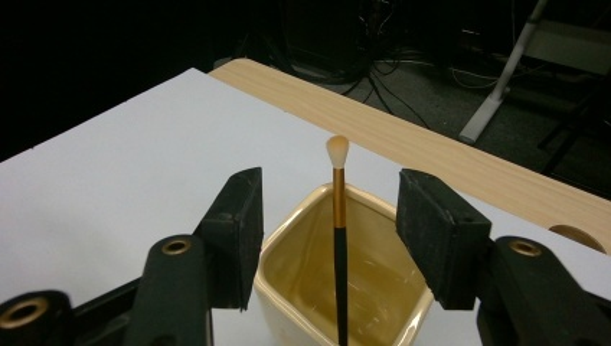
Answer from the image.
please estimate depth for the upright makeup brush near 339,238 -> Approx. 18.1 cm
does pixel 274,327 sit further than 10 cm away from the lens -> Yes
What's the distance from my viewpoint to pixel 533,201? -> Approx. 33.5 cm
